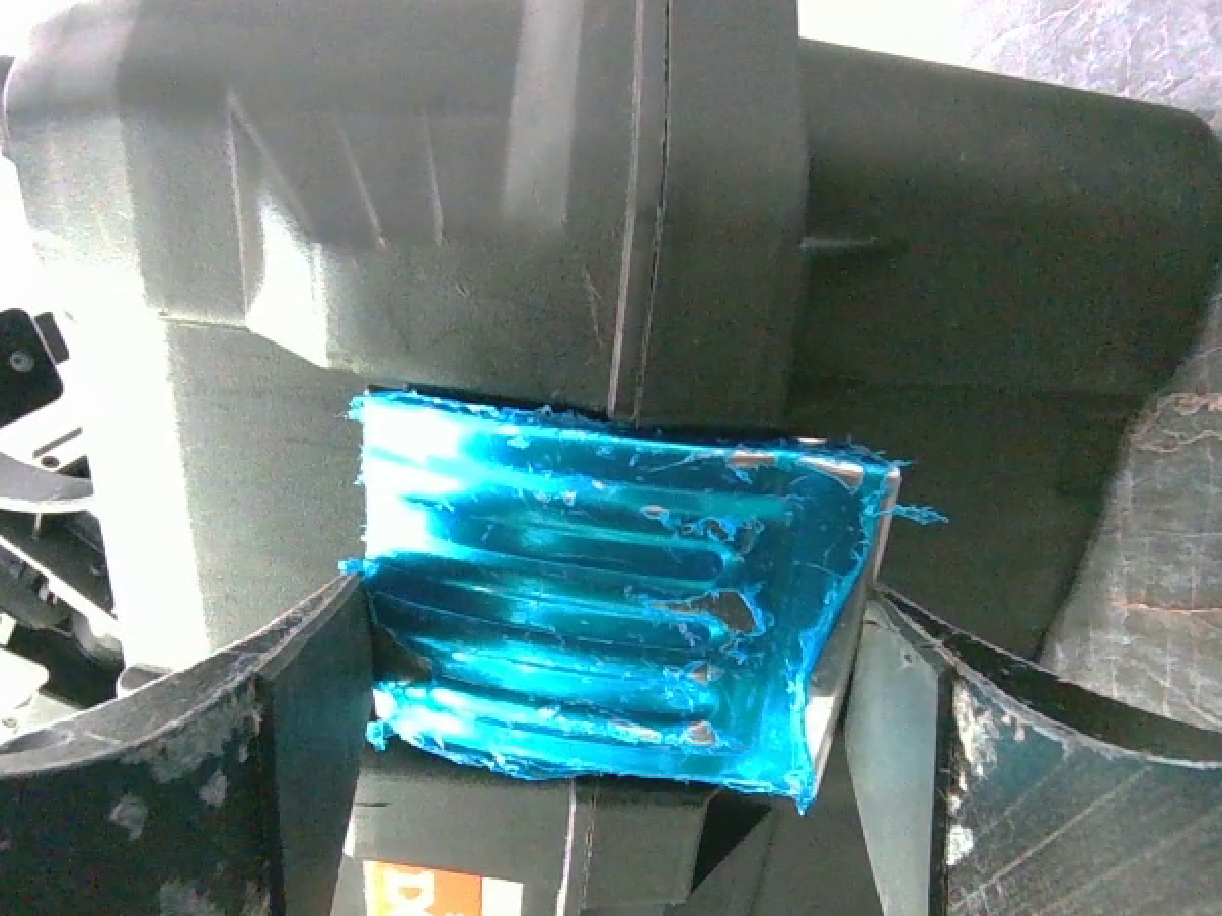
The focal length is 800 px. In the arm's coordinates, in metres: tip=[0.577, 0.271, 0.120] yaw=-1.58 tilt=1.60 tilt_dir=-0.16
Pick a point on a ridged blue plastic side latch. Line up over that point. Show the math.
Ridged blue plastic side latch: at (608, 598)
Where the gripper would land: (1116, 637)
Offset right in the image ≈ 0.017 m (measured parallel to the ground, though from here the point appears left of the landing spot)
Offset up in the image ≈ -0.019 m (measured parallel to the ground, though from here the point appears above the landing spot)
Image right, in the arm's axes = (cos(yaw), sin(yaw)) = (cos(-1.58), sin(-1.58)) = (-0.009, -1.000)
Image up, in the arm's axes = (-sin(yaw), cos(yaw)) = (1.000, -0.009)
Move = offset right × image right + offset up × image up = 0.017 × (-0.009, -1.000) + (-0.019) × (1.000, -0.009) = (-0.019, -0.017) m
New position = tip + move = (0.577, 0.271) + (-0.019, -0.017) = (0.558, 0.254) m
Distance to move = √((-0.019)² + (-0.017)²) = 0.025 m
Lined up already (within 0.02 m)? 0.025 ≥ 0.02, so no
